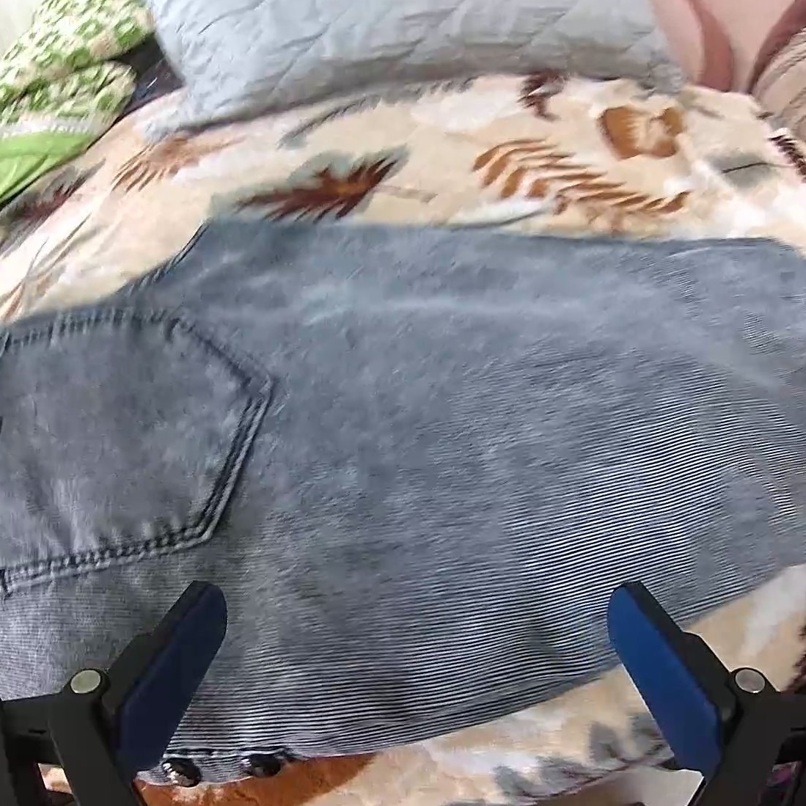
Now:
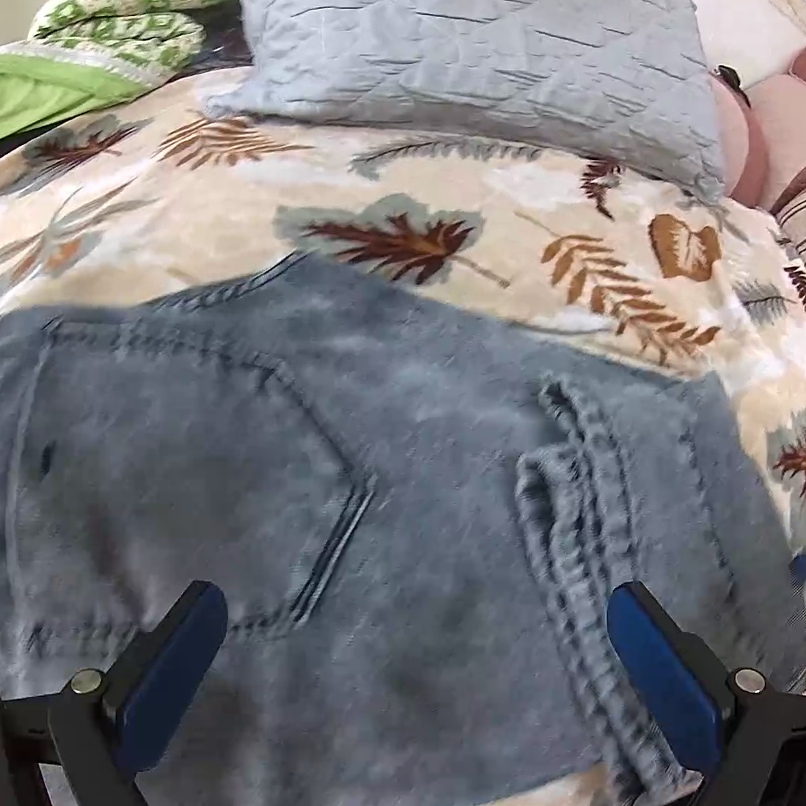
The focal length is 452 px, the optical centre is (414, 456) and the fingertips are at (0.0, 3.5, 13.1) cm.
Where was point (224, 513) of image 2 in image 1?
[133, 445]
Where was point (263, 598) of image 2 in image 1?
[170, 515]
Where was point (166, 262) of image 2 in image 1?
[118, 270]
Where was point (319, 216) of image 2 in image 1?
[248, 192]
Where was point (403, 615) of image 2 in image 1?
[308, 517]
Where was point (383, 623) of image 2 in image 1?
[288, 528]
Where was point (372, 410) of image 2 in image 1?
[270, 327]
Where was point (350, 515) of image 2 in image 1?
[248, 425]
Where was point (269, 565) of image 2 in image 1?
[174, 482]
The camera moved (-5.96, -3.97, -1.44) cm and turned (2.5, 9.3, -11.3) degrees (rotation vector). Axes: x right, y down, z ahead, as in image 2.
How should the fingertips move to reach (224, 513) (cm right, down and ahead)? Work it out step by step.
Match in image 1: (133, 445)
Lens distortion: too large to triangulate
Depth by eye: about 13.9 cm
Right of the camera: about -6.3 cm
Down from the camera: about 1.9 cm
Offset = (right, down, depth) - fingertips = (-6.3, 1.9, 13.9) - (0.0, 3.5, 13.1) = (-6.3, -1.6, 0.8) cm
Is that point where the fingertips would close? no
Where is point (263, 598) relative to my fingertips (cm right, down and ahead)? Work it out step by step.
Match in image 1: (170, 515)
Lens distortion: too large to triangulate
Depth by eye: about 13.8 cm
Right of the camera: about -5.0 cm
Down from the camera: about 4.7 cm
Offset = (right, down, depth) - fingertips = (-5.0, 4.7, 13.8) - (0.0, 3.5, 13.1) = (-5.0, 1.2, 0.7) cm
Is that point where the fingertips would close? maybe
